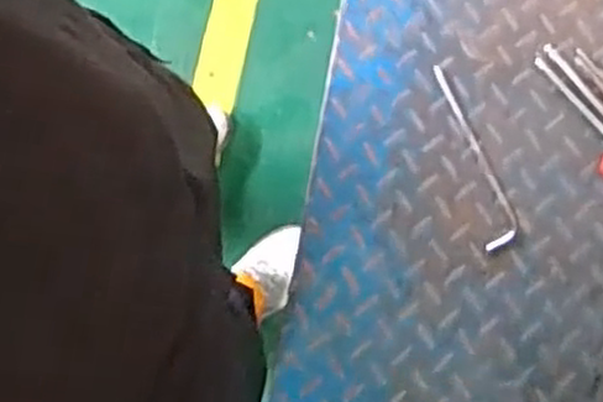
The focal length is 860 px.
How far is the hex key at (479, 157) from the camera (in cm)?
84.2
